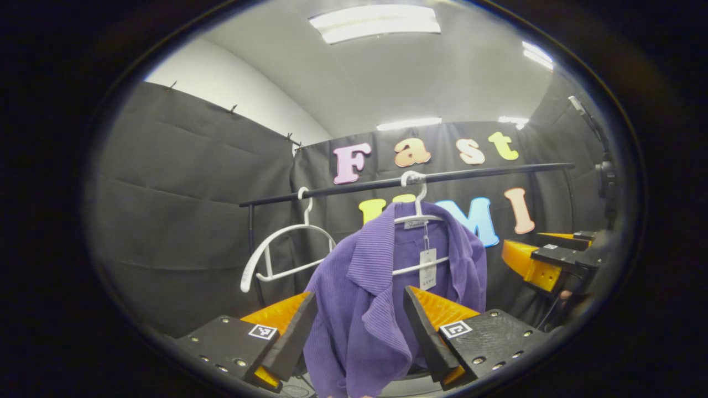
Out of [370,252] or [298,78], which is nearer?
[370,252]

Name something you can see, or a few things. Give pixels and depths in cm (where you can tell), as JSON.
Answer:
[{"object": "empty white hanger", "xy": [277, 254]}, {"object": "black rail", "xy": [487, 171], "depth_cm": 30.0}, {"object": "purple ribbed jacket", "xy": [375, 298], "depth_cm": 19.7}]

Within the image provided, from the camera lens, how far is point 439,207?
31.7cm

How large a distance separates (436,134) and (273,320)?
136.9 centimetres

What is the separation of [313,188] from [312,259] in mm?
586

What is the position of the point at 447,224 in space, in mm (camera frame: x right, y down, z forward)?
(190, 55, 322)

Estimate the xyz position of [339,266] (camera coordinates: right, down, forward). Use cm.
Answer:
(-2.0, 10.6, 23.6)

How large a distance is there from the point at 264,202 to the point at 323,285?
0.348 meters

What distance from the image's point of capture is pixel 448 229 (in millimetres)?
315

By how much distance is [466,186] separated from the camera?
87.8 cm

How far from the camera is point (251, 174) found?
1.078m

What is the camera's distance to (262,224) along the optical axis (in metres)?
1.065

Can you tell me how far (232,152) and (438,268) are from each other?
4.239ft

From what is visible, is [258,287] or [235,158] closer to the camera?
[258,287]

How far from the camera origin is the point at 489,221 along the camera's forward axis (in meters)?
0.749

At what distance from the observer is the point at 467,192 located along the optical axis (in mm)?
862

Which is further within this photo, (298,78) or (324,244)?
(298,78)

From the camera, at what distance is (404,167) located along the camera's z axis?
111.7cm
